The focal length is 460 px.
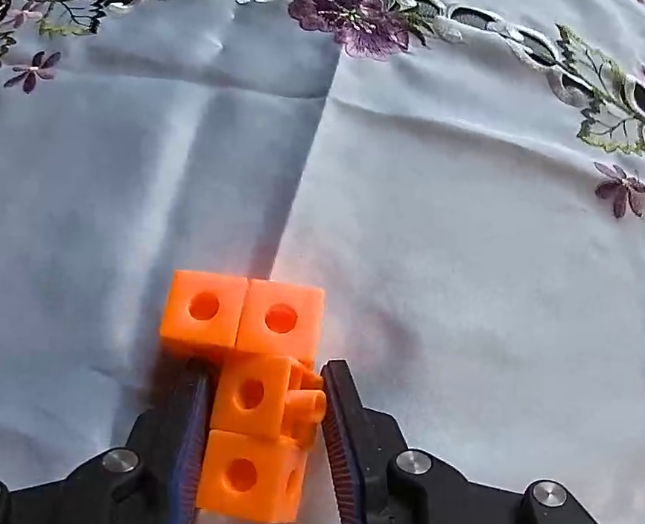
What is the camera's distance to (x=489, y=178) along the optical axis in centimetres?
15.9

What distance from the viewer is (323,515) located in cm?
10.6

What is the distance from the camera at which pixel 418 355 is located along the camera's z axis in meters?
0.129

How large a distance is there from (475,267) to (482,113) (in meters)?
0.071

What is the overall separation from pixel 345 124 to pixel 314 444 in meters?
0.110

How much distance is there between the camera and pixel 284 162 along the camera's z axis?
153 millimetres

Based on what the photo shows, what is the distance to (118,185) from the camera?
5.61 inches

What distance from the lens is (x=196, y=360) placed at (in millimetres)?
108

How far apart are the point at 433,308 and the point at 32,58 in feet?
0.667

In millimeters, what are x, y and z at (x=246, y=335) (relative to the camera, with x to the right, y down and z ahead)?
(-18, 18, 107)

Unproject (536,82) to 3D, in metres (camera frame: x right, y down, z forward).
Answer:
(0.103, -0.082, 0.187)

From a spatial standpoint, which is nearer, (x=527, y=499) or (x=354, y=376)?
(x=527, y=499)

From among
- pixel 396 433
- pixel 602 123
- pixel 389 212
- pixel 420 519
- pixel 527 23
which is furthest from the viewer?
pixel 527 23

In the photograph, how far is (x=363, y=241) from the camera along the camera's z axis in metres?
0.143

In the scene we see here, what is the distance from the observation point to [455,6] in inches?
8.19

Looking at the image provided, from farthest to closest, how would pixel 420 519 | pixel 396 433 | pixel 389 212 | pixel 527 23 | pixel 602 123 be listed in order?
1. pixel 527 23
2. pixel 602 123
3. pixel 389 212
4. pixel 396 433
5. pixel 420 519

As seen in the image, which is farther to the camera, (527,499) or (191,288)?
(191,288)

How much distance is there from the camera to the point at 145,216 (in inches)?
5.47

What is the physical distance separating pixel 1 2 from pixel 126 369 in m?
0.241

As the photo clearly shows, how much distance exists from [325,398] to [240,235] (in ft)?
0.193

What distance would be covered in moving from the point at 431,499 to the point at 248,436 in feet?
0.151

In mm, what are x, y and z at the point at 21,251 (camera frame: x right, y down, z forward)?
(-99, -3, 128)

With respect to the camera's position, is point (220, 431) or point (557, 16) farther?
point (557, 16)
